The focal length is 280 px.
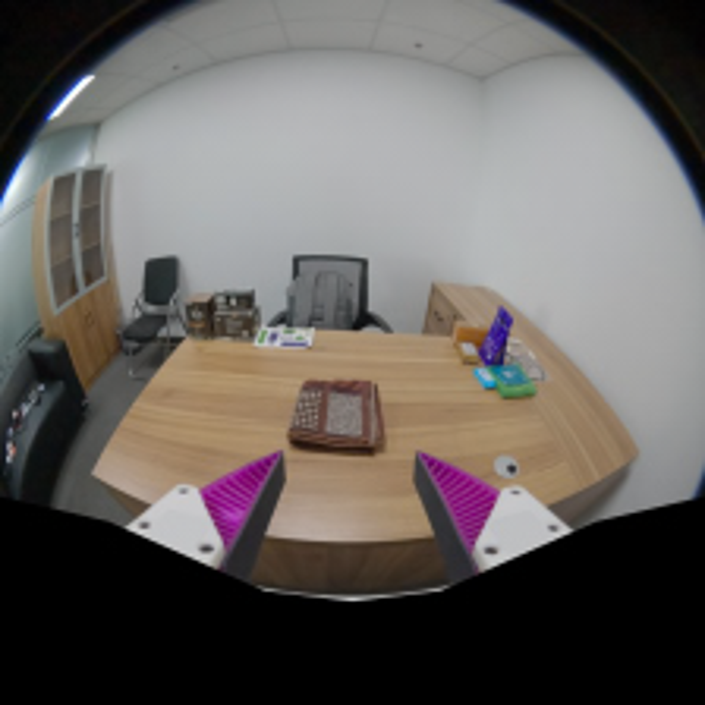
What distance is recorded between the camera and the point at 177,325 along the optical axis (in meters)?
2.07

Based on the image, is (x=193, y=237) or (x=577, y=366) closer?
(x=577, y=366)

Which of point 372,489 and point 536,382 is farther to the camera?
point 536,382

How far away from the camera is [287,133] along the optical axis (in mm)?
1407

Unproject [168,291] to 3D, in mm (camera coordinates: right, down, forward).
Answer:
(-1427, -467, 1742)

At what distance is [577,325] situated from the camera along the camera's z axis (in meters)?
0.95

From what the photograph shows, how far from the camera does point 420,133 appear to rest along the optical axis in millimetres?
1466

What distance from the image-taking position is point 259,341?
0.88m

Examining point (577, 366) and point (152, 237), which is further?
point (152, 237)

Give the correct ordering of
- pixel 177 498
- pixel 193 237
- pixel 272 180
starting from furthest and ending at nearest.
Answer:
1. pixel 193 237
2. pixel 272 180
3. pixel 177 498

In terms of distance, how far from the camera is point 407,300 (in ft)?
6.91

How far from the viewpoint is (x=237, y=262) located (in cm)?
184.2

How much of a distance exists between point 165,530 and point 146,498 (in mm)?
490

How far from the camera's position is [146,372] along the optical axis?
1784 millimetres

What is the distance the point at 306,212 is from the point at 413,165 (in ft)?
2.78

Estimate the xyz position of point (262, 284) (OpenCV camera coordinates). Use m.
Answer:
(-0.673, -0.498, 1.945)

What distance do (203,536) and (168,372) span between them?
796mm

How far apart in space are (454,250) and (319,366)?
1667mm

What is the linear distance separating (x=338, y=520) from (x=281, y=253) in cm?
182.2

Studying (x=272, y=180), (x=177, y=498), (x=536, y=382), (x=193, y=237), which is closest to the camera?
(x=177, y=498)

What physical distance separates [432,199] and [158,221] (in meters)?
2.12

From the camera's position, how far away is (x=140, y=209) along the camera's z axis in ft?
4.84

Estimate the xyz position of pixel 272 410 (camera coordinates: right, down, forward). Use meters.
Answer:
(-0.189, 0.139, 0.617)
